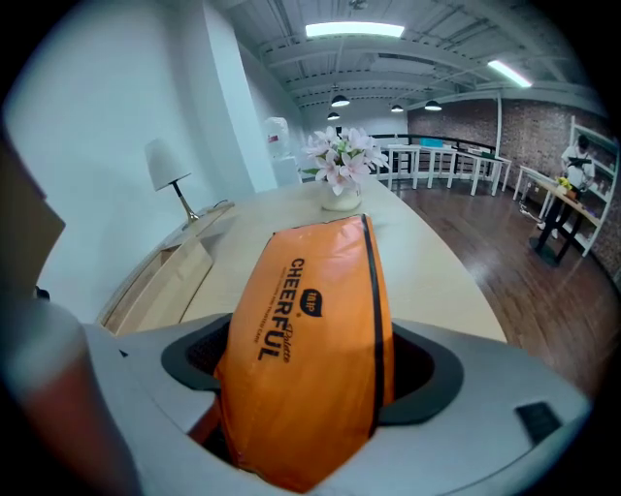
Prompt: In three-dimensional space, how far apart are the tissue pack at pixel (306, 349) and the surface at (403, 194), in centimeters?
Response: 259.9 cm

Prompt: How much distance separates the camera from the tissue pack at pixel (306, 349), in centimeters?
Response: 5.9 cm

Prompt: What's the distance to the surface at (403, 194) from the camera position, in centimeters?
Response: 201.0 cm

